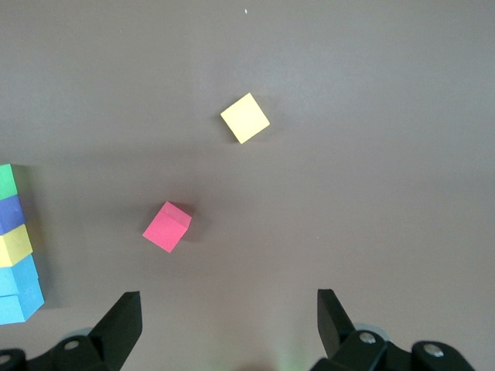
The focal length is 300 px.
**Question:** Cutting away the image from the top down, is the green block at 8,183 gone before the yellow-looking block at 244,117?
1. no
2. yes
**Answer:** 1

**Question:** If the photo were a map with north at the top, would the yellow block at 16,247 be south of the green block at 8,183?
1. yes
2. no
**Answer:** 1

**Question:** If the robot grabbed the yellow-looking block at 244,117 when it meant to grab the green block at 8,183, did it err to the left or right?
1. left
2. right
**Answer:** 2

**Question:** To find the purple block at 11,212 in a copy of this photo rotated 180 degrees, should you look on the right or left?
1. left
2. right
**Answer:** 2

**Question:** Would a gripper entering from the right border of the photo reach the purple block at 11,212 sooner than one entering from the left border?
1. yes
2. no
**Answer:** 2

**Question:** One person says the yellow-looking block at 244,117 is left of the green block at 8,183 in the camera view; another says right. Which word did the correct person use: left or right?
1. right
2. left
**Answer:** 1

